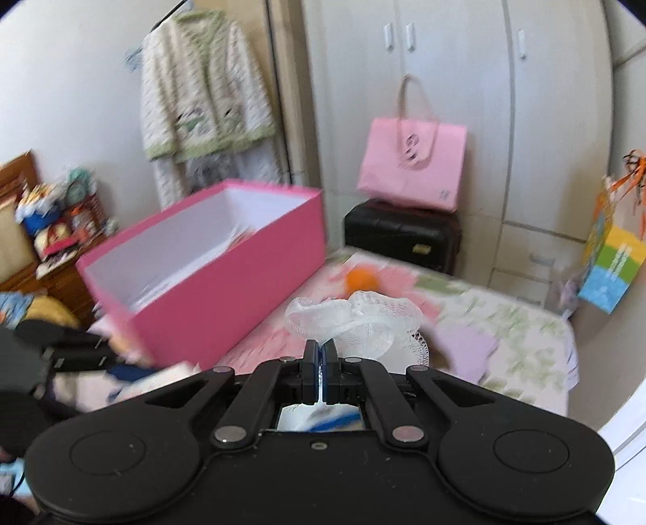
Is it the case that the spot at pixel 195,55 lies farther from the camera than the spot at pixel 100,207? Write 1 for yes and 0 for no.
0
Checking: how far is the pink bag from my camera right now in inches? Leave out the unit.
32.1
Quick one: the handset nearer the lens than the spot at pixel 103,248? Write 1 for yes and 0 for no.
No handset in this image
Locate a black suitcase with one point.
400,238
